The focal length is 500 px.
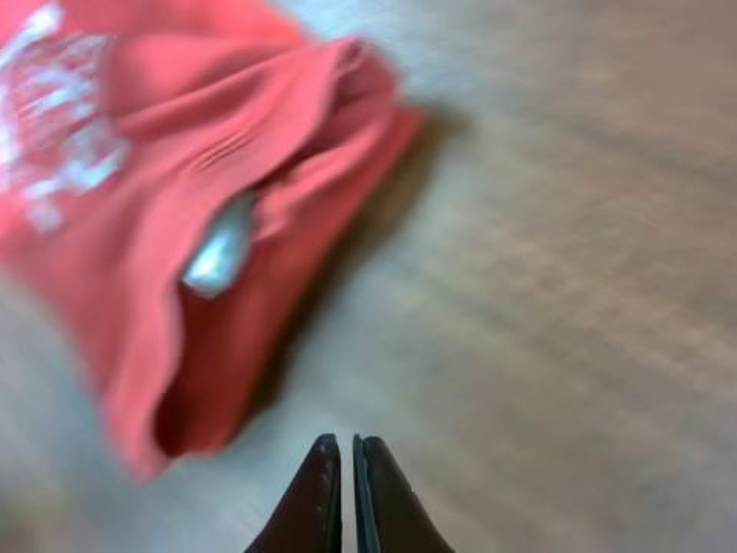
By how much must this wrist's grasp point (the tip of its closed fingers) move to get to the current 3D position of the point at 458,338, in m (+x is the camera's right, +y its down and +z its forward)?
(0.034, -0.012, 0.083)

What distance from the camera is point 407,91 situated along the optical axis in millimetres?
186

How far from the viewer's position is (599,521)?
0.521 ft

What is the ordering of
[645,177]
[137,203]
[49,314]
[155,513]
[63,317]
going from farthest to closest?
[49,314] → [155,513] → [63,317] → [137,203] → [645,177]

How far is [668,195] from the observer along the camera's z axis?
5.94 inches

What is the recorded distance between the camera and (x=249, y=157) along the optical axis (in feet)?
0.59

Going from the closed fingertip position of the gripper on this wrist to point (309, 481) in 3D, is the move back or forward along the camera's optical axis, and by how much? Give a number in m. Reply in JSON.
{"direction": "back", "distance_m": 0.023}

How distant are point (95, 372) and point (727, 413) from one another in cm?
23.1

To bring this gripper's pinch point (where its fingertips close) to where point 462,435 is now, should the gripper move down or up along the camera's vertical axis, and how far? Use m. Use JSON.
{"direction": "down", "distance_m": 0.022}

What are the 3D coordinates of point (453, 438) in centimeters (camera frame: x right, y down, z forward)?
(3.0, 5.8, 17.8)

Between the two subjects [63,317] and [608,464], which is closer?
[608,464]

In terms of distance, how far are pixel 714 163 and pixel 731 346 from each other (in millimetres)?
53

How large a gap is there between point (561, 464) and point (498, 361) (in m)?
0.04

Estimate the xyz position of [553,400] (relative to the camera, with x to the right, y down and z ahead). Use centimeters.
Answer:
(6.1, 4.1, 16.4)

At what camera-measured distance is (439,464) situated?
0.592 feet

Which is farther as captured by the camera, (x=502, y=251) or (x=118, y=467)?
(x=118, y=467)

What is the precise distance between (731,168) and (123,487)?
11.40 inches

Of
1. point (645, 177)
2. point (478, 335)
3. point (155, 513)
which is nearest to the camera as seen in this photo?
point (645, 177)

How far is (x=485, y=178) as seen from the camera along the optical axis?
0.570ft

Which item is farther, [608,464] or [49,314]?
[49,314]

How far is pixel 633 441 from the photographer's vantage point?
155 millimetres

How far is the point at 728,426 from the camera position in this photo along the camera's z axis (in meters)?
0.14

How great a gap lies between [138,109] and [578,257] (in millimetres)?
175

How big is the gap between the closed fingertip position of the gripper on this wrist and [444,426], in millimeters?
92

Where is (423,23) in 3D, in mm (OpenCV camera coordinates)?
(20, -94, 184)

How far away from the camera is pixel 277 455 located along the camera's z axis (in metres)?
0.21

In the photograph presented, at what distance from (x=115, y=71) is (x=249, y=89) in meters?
0.07
